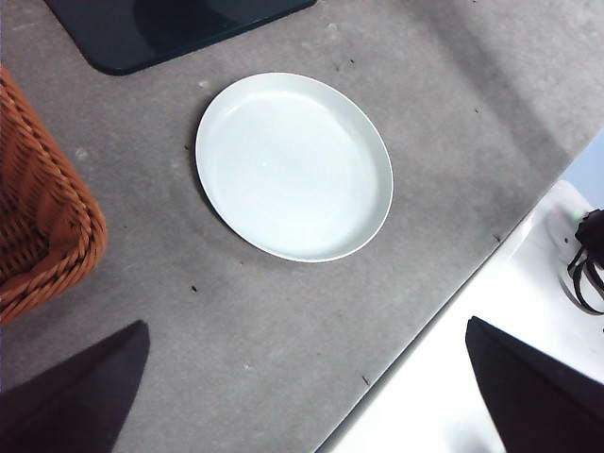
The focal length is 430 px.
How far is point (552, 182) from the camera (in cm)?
53.0
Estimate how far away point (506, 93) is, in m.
0.554
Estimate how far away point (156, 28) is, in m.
0.392
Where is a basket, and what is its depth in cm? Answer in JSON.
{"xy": [53, 231], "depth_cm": 28.8}
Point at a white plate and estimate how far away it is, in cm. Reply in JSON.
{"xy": [294, 169], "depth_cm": 39.9}
